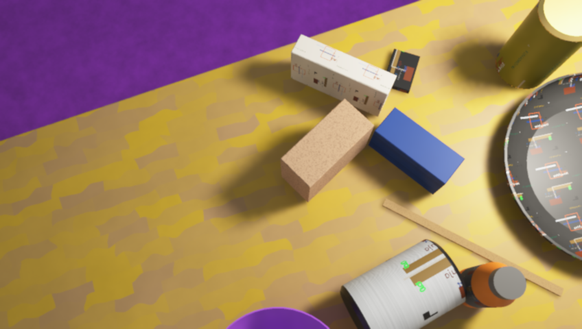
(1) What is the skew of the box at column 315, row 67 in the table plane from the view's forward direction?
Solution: 63 degrees
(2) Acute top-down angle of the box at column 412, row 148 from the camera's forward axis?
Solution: 49 degrees
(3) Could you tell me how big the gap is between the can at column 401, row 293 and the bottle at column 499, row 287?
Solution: 4 millimetres
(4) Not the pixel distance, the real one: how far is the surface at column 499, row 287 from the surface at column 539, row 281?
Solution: 129 millimetres
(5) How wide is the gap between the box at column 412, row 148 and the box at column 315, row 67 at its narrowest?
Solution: 13 millimetres
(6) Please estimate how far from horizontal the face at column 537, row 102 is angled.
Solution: 31 degrees
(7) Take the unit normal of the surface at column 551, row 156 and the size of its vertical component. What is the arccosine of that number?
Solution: 0 degrees
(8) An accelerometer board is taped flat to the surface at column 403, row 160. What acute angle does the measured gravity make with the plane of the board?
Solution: 0 degrees
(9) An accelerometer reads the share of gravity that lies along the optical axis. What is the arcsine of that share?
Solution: 73 degrees
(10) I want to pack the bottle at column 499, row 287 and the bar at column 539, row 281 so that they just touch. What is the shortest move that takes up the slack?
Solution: 15 millimetres
